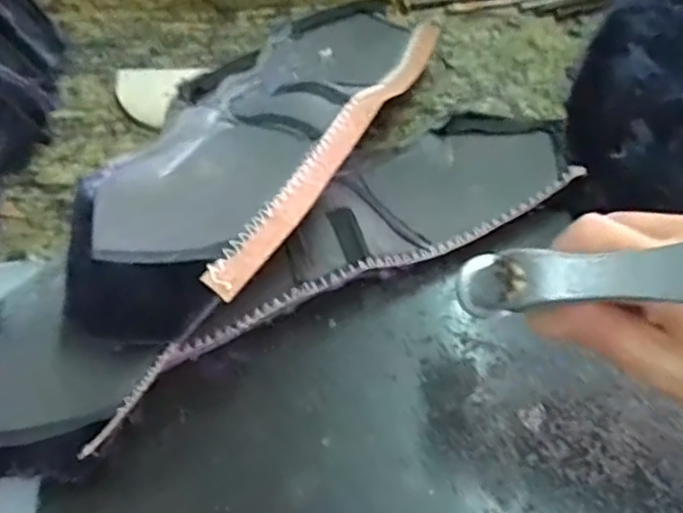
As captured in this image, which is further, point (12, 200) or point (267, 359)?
point (12, 200)

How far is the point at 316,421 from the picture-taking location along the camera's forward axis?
37.2 cm

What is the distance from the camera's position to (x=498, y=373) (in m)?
0.38

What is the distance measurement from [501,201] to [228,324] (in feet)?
0.57

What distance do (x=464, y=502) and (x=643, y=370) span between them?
0.13m

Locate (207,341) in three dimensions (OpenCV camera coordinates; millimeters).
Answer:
(-70, 44, 367)

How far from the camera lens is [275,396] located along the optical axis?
379 mm

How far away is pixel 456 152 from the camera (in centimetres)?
44.8

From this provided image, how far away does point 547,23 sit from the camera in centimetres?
53.2

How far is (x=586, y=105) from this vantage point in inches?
16.46

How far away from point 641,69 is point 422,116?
0.478 feet

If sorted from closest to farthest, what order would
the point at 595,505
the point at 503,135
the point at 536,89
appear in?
the point at 595,505 < the point at 503,135 < the point at 536,89

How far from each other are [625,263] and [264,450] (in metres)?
0.21

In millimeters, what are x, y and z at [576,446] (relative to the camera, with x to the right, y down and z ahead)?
(120, 97, 362)

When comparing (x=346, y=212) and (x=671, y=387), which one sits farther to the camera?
(x=346, y=212)

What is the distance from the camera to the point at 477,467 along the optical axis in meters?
0.36

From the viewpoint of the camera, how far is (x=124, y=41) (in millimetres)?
538

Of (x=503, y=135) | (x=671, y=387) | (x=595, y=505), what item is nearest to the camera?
(x=671, y=387)

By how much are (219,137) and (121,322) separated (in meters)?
0.12

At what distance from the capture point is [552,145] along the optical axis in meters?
0.43

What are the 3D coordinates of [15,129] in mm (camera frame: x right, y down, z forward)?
(-213, -83, 459)

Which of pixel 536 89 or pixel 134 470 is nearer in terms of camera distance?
pixel 134 470

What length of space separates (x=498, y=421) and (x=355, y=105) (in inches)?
7.39
